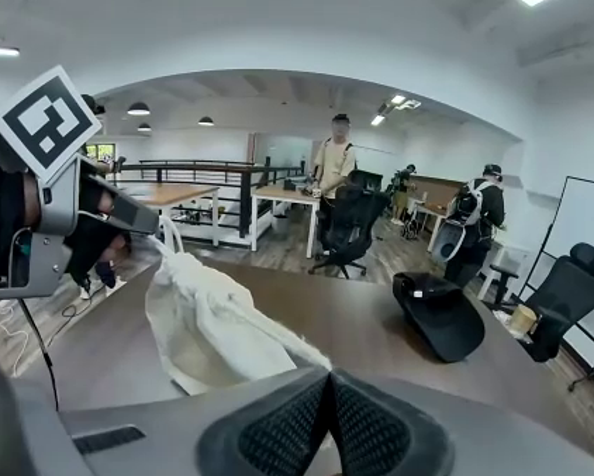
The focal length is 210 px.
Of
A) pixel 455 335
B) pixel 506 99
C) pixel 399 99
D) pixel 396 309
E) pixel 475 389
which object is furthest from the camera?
pixel 399 99

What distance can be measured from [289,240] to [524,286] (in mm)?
3192

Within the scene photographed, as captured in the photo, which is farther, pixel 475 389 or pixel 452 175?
pixel 452 175

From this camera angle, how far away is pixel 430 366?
34.4 cm

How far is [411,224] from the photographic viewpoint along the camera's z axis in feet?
13.047

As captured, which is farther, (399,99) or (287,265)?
(399,99)

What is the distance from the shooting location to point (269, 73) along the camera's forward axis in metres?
2.180

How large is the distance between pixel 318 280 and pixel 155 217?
531 millimetres

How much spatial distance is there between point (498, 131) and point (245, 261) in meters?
3.580

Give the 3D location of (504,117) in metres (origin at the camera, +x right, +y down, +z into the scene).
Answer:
(2.449, -1.606, 1.704)

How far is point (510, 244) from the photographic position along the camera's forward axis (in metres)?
1.759

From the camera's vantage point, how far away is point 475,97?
174.5cm

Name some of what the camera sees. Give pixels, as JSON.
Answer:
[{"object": "bag", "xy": [218, 323]}]

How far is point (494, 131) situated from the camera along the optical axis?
6.369 feet

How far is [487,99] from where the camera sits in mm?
1706

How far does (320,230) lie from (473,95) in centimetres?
245.8

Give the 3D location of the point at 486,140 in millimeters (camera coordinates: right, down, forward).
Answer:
(3113, -1799, 2618)

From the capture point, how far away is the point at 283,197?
7.712 feet
